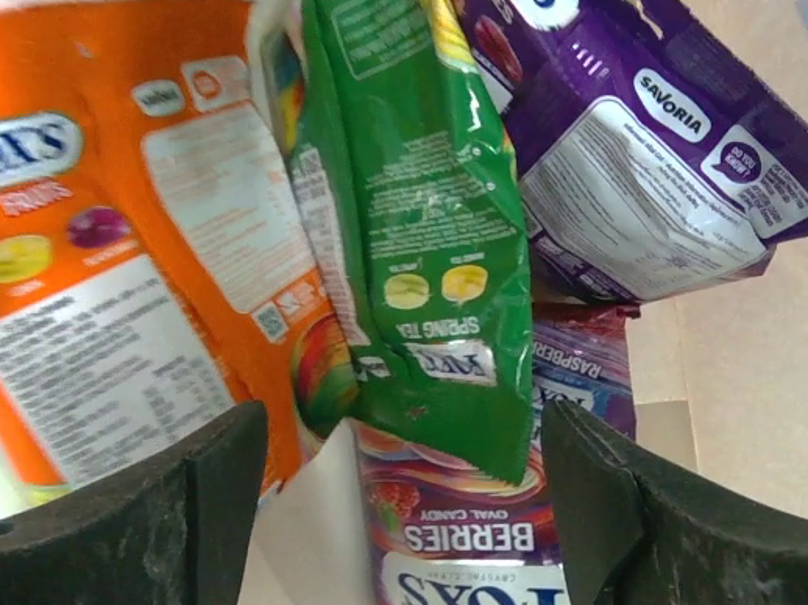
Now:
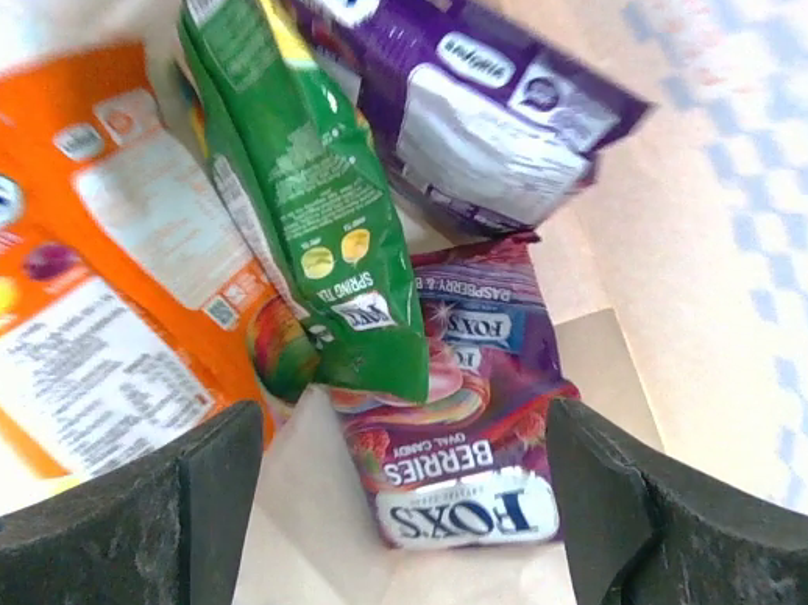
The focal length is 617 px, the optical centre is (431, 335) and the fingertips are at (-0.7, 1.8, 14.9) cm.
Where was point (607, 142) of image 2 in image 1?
[794, 233]
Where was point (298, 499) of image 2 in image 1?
[300, 542]
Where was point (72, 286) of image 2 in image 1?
[115, 261]
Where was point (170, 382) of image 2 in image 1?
[201, 395]
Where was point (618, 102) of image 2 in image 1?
out of view
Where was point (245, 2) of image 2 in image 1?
out of view
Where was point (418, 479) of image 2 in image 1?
[442, 550]
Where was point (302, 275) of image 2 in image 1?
[381, 301]
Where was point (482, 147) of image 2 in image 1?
[643, 205]
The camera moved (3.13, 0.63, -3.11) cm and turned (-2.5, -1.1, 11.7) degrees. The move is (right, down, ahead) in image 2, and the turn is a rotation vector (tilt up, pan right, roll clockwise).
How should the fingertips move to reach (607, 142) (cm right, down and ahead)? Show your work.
Same point in image 1: (794, 233)
Lens distortion: small
Corrected for the turn = (794, 233) rotated by (2.5, 1.1, -11.7) degrees = (782, 129)
Parallax in x = 782 - 607 = 175 px
Pixels from centre = 782 - 431 = 351 px
Depth = (focal length * move right - pixels from centre * move ahead) / parallax = (617 * 3.13 - 351 * (-3.11)) / 175 = (1931.21 - (-1091.61)) / 175 = 3022.82 / 175 = 17.3 cm
Right of the camera = (x - centre x) * depth / focal length = (607 - 431) * 17.3 / 617 = 4.9 cm
Down from the camera = (y - centre y) * depth / focal length = (142 - 335) * 17.3 / 617 = -5.4 cm
Offset = (right, down, depth) - fingertips = (4.9, -5.4, 17.3) - (-0.7, 1.8, 14.9) = (5.6, -7.2, 2.4) cm
Between the fingers? no
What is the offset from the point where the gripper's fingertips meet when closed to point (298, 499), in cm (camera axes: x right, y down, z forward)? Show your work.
Same point in image 1: (300, 542)
Lens distortion: small
Corrected for the turn = (300, 542) rotated by (2.5, 1.1, -11.7) degrees = (355, 533)
Parallax in x = 355 - 298 = 57 px
Pixels from centre = 355 - 431 = -76 px
Depth = (focal length * move right - pixels from centre * move ahead) / parallax = (617 * 3.13 - (-76) * (-3.11)) / 57 = (1931.21 - 236.36) / 57 = 1694.85 / 57 = 29.7 cm
Right of the camera = (x - centre x) * depth / focal length = (298 - 431) * 29.7 / 617 = -6.4 cm
Down from the camera = (y - centre y) * depth / focal length = (499 - 335) * 29.7 / 617 = 7.9 cm
Offset = (right, down, depth) - fingertips = (-6.4, 7.9, 29.7) - (-0.7, 1.8, 14.9) = (-5.7, 6.1, 14.8) cm
Between the fingers? no
